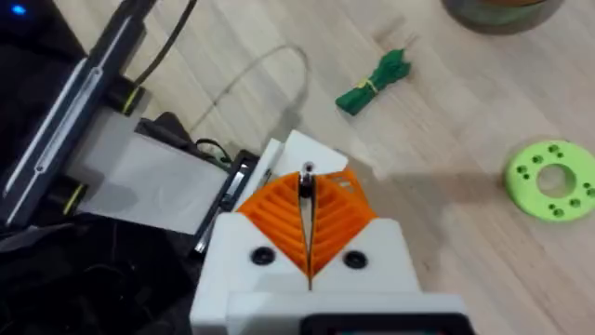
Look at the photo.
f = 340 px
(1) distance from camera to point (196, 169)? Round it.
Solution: About 10 inches from the camera.
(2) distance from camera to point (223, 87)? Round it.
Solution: About 19 inches from the camera.
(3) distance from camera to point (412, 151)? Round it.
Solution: About 17 inches from the camera.
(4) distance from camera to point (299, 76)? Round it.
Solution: About 18 inches from the camera.
